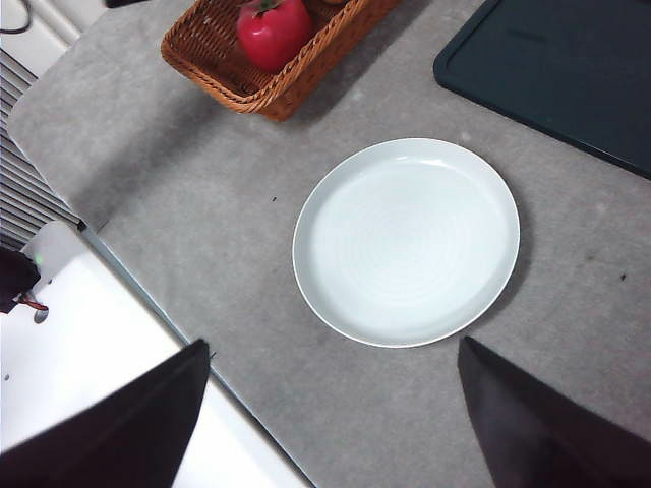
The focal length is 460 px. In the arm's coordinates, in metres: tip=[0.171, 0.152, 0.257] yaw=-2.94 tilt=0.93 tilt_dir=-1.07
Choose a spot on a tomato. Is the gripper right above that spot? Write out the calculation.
Tomato: at (273, 31)
Where the gripper would land: (455, 440)
Error right in the image ≈ -0.121 m
Error up in the image ≈ 0.362 m
Image right, in the arm's axes = (cos(yaw), sin(yaw)) = (cos(-2.94), sin(-2.94)) = (-0.980, -0.200)
Image up, in the arm's axes = (-sin(yaw), cos(yaw)) = (0.200, -0.980)
Move = error right · image right + error up · image up = -0.121 · (-0.980, -0.200) + 0.362 · (0.200, -0.980) = (0.191, -0.331) m
Goal = tip + move = (0.171, 0.152) + (0.191, -0.331) = (0.362, -0.179) m
Distance to move = √(0.191² + (-0.331)²) = 0.382 m
Lined up (within 0.02 m)? 0.382 ≥ 0.02, so no
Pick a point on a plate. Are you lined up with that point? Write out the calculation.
Plate: at (407, 241)
Where the gripper would land: (455, 440)
Error right in the image ≈ -0.020 m
Error up in the image ≈ 0.151 m
Image right, in the arm's axes = (cos(yaw), sin(yaw)) = (cos(-2.94), sin(-2.94)) = (-0.980, -0.200)
Image up, in the arm's axes = (-sin(yaw), cos(yaw)) = (0.200, -0.980)
Move = error right · image right + error up · image up = -0.020 · (-0.980, -0.200) + 0.151 · (0.200, -0.980) = (0.050, -0.144) m
Goal = tip + move = (0.171, 0.152) + (0.050, -0.144) = (0.221, 0.008) m
Distance to move = √(0.050² + (-0.144)²) = 0.152 m
Lined up (within 0.02 m)? 0.152 ≥ 0.02, so no
